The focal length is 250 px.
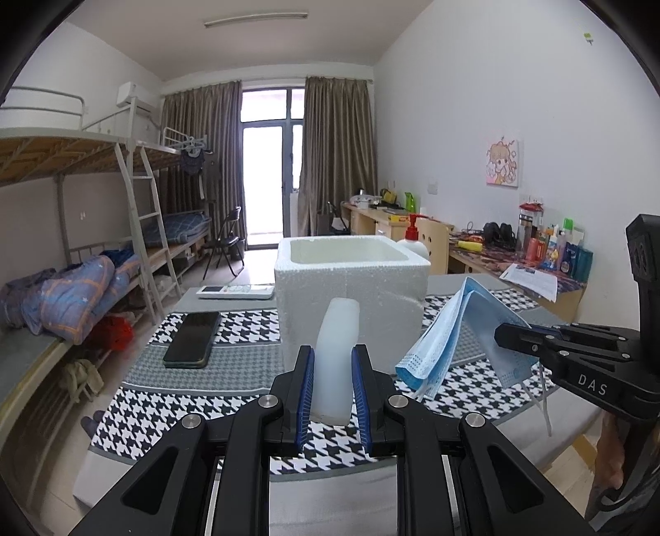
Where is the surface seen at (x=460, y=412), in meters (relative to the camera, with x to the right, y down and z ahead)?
(0.158, 0.154, 0.258)

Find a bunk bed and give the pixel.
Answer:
[83,231]

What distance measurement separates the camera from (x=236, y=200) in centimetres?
334.4

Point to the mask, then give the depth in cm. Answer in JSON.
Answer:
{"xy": [486, 323], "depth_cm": 16.9}

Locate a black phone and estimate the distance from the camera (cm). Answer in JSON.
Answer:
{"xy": [192, 338], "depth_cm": 37.9}

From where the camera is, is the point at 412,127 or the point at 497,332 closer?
the point at 497,332

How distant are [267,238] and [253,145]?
1.464 metres

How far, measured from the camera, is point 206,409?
25.8cm

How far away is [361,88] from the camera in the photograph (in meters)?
2.937

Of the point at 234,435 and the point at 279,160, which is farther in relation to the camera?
the point at 279,160

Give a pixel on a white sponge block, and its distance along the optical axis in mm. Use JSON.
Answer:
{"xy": [336, 351], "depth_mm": 124}

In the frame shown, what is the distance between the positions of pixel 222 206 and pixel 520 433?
381.5 centimetres

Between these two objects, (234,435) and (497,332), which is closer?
(234,435)

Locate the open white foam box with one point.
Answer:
(352,292)

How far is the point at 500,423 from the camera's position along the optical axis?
22.7cm

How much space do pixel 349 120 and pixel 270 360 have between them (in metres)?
3.771

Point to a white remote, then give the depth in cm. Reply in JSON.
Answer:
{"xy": [235, 292], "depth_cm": 54.7}

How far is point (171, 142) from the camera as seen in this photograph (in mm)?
2366

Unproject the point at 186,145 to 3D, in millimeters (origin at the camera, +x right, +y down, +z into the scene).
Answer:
(-1662, -1623, 2216)

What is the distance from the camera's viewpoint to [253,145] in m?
3.221

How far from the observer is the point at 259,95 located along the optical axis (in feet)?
9.578

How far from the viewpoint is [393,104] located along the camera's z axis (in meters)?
2.515

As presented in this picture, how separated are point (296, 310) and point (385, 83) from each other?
372.9 centimetres
